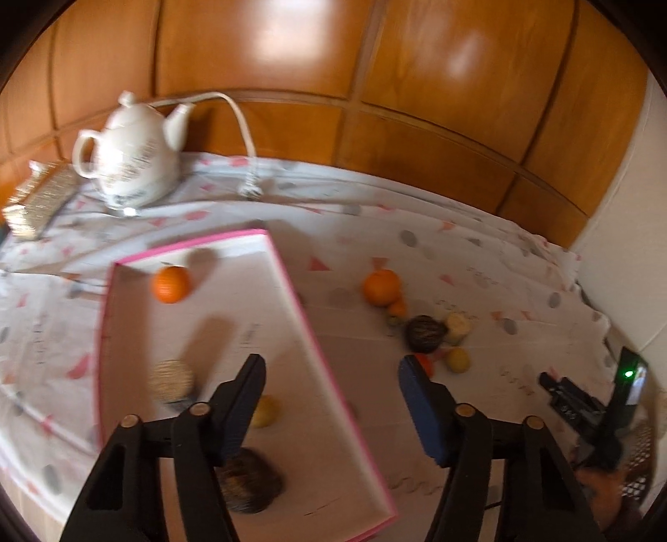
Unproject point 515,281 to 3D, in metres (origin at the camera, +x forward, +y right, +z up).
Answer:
(0.364, 0.321, 0.015)

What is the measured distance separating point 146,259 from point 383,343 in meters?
0.27

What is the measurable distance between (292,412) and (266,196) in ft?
1.05

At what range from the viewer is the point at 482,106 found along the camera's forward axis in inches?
12.55

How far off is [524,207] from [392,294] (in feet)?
1.64

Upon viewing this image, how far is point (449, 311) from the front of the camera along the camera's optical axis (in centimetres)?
30.2

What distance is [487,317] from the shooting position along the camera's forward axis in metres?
0.31

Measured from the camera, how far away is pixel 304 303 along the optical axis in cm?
25.9

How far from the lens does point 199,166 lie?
39.1 centimetres

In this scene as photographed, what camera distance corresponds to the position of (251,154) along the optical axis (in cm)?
31.4

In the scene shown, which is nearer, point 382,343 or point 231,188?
point 382,343

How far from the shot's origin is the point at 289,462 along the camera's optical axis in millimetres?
156

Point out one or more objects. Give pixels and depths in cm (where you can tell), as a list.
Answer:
- yellow fruit (266,412): 15.9 cm
- wooden panelled wall (334,84): 32.3 cm
- yellow-green fruit (457,360): 23.3 cm
- dark brown fruit (250,484): 12.0 cm
- glittery box (38,200)
- beige netted ball (172,380): 15.3 cm

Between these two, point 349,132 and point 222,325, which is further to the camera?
point 349,132

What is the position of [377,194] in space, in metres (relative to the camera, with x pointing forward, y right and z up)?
(0.420, 0.080, 0.166)

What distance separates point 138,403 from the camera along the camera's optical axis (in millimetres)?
153

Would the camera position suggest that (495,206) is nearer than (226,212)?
No

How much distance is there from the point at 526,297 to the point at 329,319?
14.28 inches
